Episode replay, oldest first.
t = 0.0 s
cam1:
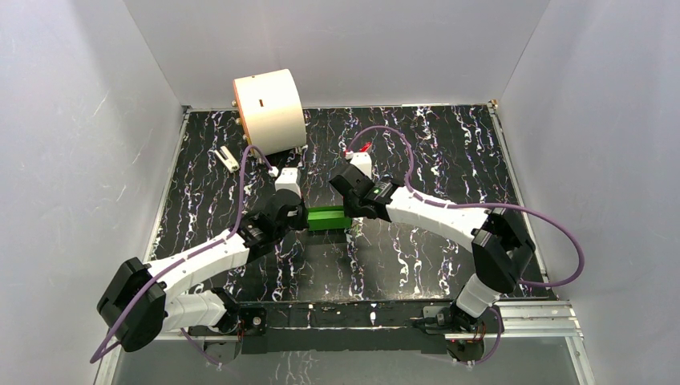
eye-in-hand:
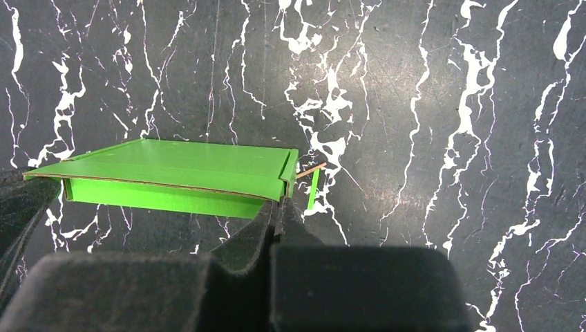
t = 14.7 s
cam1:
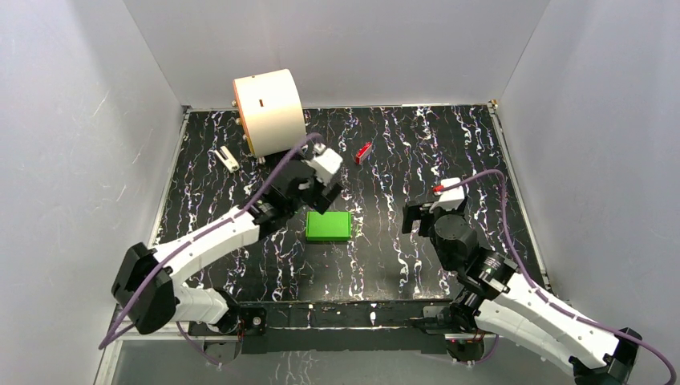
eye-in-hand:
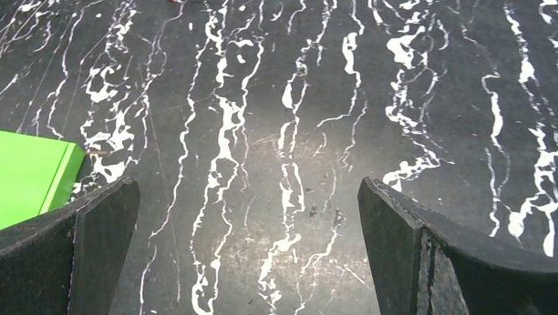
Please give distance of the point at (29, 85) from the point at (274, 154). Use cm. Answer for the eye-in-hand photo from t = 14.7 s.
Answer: 25.3 centimetres
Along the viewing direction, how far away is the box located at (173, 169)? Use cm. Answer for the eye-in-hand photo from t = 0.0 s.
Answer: 16.7 centimetres
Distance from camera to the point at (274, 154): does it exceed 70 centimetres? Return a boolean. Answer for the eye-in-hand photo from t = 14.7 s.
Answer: false
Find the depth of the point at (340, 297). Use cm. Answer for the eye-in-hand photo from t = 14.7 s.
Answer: 31.2 centimetres
